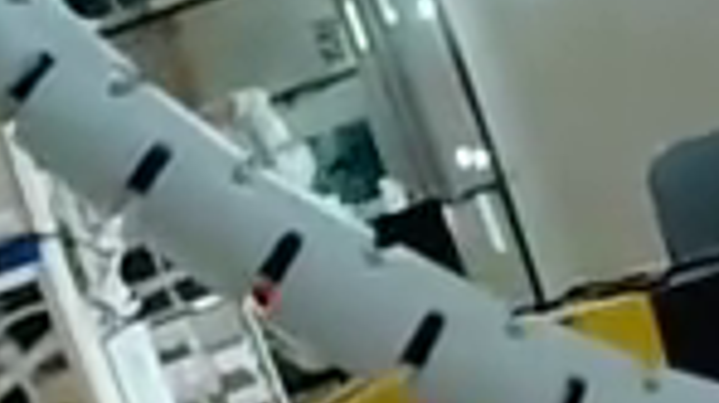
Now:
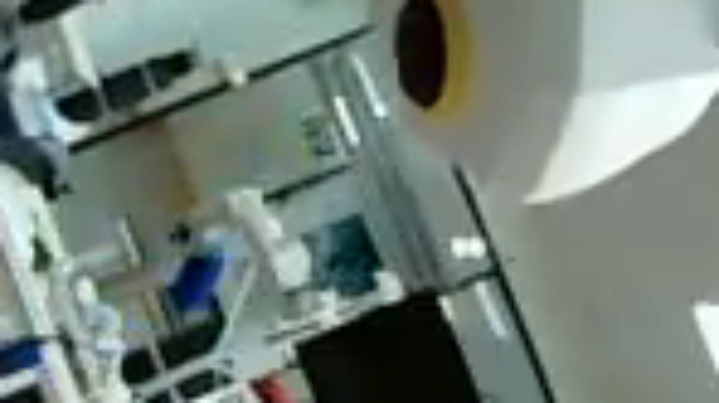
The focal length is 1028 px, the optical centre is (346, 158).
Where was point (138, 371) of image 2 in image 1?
[136, 270]
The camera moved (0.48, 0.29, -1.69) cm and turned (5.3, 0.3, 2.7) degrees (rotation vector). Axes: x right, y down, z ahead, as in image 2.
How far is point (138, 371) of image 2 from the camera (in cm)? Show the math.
Match in image 1: (136, 270)
Lens distortion: small
With the camera's turn undone = (136, 270) rotated by (-5.3, -0.3, -2.7) degrees = (135, 378)
Disparity in y = 378 - 371 = 7 px, too small to triangulate
Depth ≈ 302.9 cm
